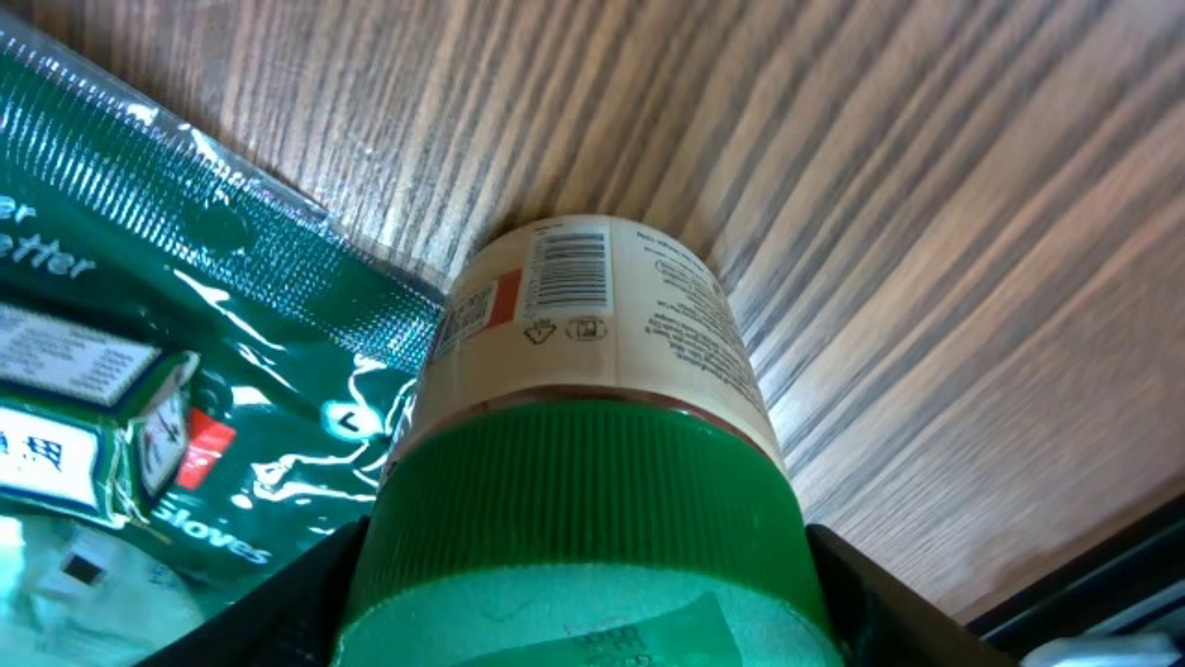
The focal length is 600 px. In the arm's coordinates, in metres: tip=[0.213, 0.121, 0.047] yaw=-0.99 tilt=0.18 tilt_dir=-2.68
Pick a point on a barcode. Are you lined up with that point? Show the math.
Barcode: pixel (569, 269)
Spot straight below the gripper: (593, 331)
Offset right in the picture ≈ -0.004 m
Offset up in the picture ≈ 0.032 m
Picture right, in the arm's axes = (cos(yaw), sin(yaw)) = (cos(-0.99), sin(-0.99)) = (0.549, -0.836)
Picture up, in the arm's axes = (-sin(yaw), cos(yaw)) = (0.836, 0.549)
Move = offset right × picture right + offset up × picture up = -0.004 × (0.549, -0.836) + 0.032 × (0.836, 0.549) = (0.025, 0.021) m
Target = tip + move = (0.213, 0.121) + (0.025, 0.021) = (0.238, 0.142) m
Distance to move = √(0.025² + 0.021²) = 0.033 m
Lined up (within 0.02 m)? 0.033 ≥ 0.02, so no
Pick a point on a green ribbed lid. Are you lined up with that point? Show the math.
Green ribbed lid: pixel (584, 538)
Spot straight below the gripper: (593, 331)
Offset right in the picture ≈ 0.001 m
Offset up in the picture ≈ 0.029 m, ignoring height (the point only appears below the landing spot because of the viewpoint)
Picture right, in the arm's axes = (cos(yaw), sin(yaw)) = (cos(-0.99), sin(-0.99)) = (0.549, -0.836)
Picture up, in the arm's axes = (-sin(yaw), cos(yaw)) = (0.836, 0.549)
Move = offset right × picture right + offset up × picture up = 0.001 × (0.549, -0.836) + 0.029 × (0.836, 0.549) = (0.025, 0.015) m
Target = tip + move = (0.213, 0.121) + (0.025, 0.015) = (0.238, 0.136) m
Distance to move = √(0.025² + 0.015²) = 0.029 m
Lined up (within 0.02 m)? 0.029 ≥ 0.02, so no
